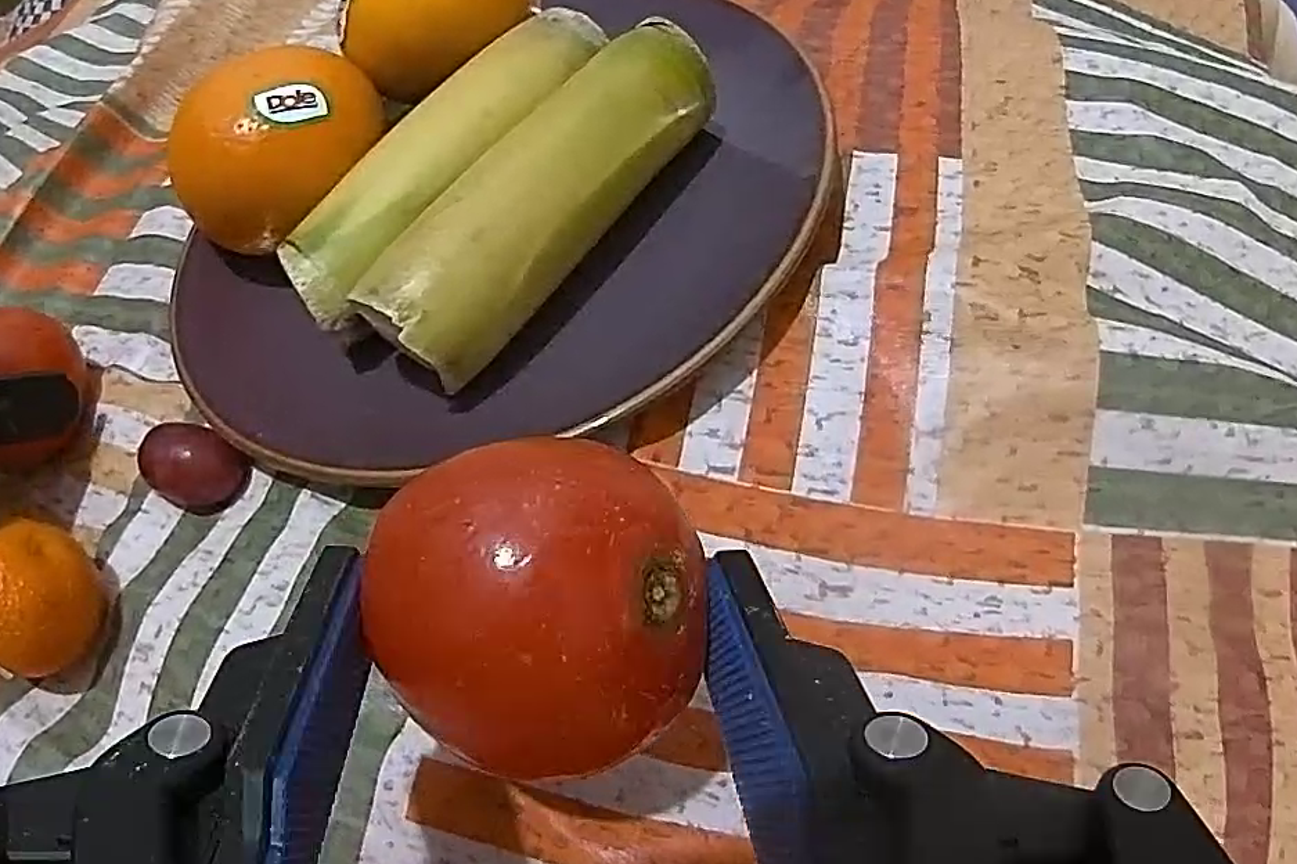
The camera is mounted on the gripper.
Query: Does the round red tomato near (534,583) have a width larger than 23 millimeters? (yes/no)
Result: Yes
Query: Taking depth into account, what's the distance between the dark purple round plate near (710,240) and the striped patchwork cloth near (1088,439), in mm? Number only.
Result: 97
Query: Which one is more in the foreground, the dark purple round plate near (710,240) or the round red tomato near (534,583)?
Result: round red tomato
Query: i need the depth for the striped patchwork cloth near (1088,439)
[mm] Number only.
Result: 152
